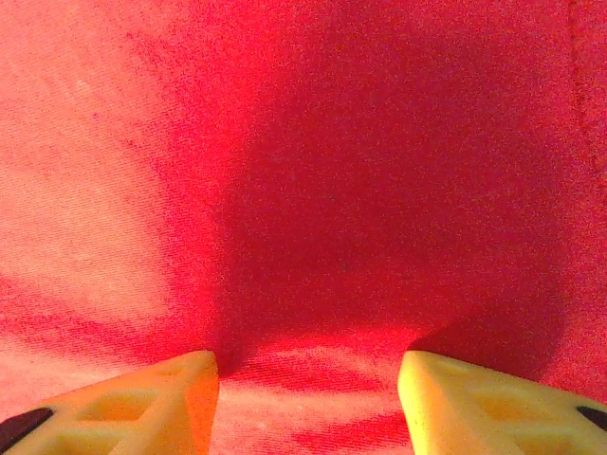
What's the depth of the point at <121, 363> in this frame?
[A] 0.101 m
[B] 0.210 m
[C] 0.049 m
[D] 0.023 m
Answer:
A
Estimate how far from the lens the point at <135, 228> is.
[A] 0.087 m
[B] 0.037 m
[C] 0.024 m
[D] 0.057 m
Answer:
A
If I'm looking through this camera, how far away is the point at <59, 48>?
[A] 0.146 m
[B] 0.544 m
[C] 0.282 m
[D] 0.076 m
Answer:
D
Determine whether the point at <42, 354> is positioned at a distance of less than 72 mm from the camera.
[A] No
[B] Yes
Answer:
A
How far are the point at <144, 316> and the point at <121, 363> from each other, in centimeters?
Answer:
1.8 cm
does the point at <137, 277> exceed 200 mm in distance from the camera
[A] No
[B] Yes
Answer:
A
